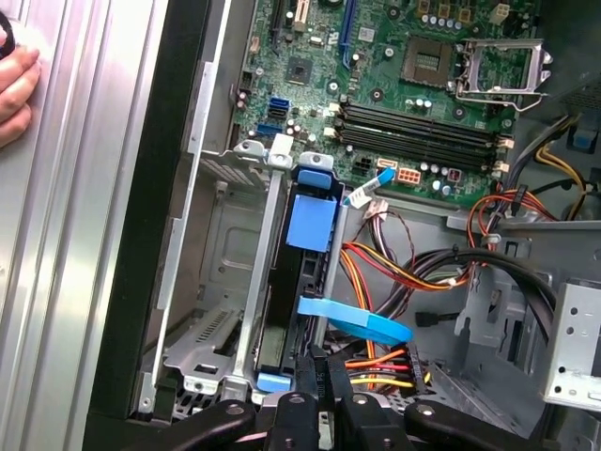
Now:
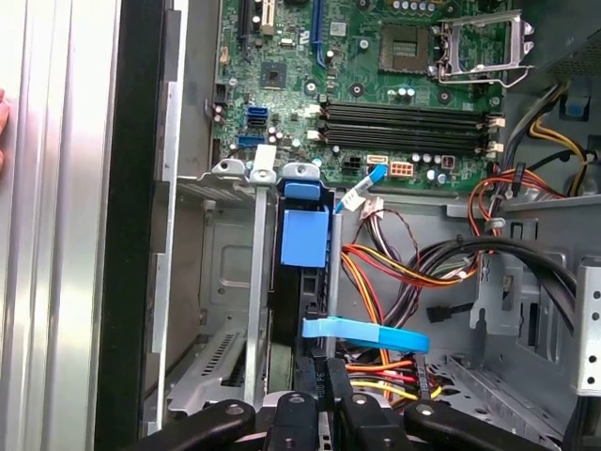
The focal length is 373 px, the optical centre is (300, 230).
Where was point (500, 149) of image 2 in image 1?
[506, 170]
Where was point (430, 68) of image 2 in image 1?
[449, 83]
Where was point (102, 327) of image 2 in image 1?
[115, 278]
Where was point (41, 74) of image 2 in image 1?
[77, 40]
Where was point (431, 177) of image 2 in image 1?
[436, 187]
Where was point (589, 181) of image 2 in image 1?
[586, 212]
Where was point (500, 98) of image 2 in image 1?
[512, 120]
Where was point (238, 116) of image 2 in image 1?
[259, 105]
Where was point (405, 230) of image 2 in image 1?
[404, 234]
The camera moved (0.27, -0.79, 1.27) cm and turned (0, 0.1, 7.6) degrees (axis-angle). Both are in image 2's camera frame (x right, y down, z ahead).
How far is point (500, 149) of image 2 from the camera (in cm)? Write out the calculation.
In image 1: (506, 170)
Lens distortion: small
Without the rotation = (506, 170) rotated by (0, -0.1, -7.6) degrees = (495, 143)
Disparity in y = 143 − 149 = -6 px, too small to triangulate
Depth ≈ 29.8 cm
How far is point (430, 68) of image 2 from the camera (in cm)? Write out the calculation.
In image 1: (449, 83)
Lens distortion: small
Without the rotation = (449, 83) rotated by (0, -0.1, -7.6) degrees = (428, 65)
Disparity in y = 65 − 68 = -3 px, too small to triangulate
Depth ≈ 31.2 cm
